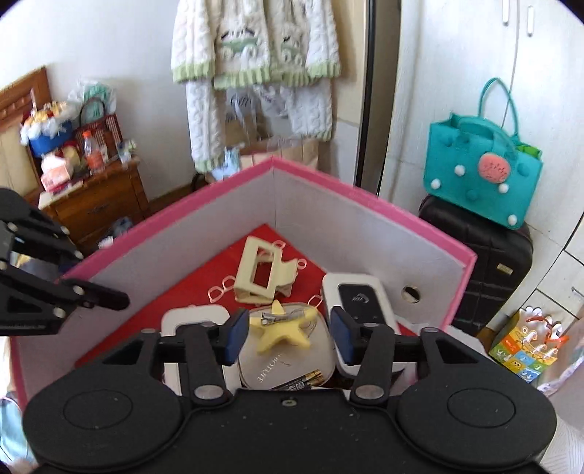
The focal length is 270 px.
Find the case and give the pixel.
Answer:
(285, 368)

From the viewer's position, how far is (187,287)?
245 millimetres

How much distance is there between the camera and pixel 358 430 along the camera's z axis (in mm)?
45

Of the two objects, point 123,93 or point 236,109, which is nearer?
point 123,93

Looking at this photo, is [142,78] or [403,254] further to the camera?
[142,78]

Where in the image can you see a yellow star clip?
(281, 330)

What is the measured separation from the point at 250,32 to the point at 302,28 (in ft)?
0.71

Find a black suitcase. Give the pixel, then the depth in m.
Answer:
(493, 263), 0.557 m

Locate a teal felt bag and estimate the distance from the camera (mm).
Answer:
[481, 171], 487 mm

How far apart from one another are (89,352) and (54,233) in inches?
4.43

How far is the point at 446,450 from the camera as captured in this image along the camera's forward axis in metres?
0.04

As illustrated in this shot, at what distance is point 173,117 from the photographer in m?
1.23

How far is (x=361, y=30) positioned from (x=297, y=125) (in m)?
0.49

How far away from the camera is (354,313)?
21.2 cm

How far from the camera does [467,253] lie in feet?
0.54

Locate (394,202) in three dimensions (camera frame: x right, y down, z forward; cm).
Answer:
(39.8, -18.9, 96.0)

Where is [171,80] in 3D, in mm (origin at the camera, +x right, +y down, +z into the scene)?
(-599, -884, 1091)

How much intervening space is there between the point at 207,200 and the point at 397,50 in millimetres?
856

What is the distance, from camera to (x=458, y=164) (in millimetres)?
543

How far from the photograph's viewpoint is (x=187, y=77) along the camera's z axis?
631 mm

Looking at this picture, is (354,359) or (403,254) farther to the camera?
(403,254)
